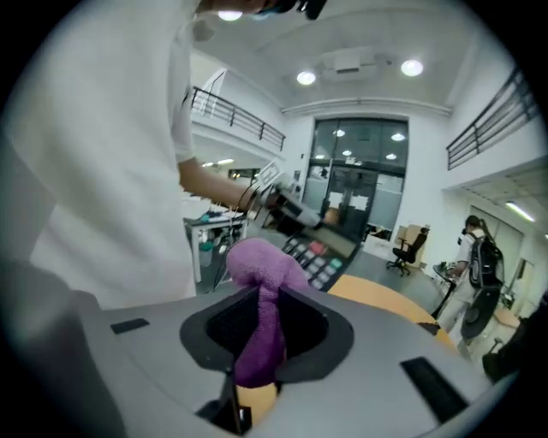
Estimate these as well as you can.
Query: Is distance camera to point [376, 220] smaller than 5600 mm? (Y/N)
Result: Y.
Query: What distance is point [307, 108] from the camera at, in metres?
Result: Close to 3.875 m.
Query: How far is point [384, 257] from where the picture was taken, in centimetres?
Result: 281.8 cm from the camera.
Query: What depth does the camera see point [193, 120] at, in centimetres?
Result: It's roughly 248.4 cm from the lens.
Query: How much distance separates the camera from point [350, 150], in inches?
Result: Approximately 147.3 in.
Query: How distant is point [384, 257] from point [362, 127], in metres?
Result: They're about 4.275 m apart.
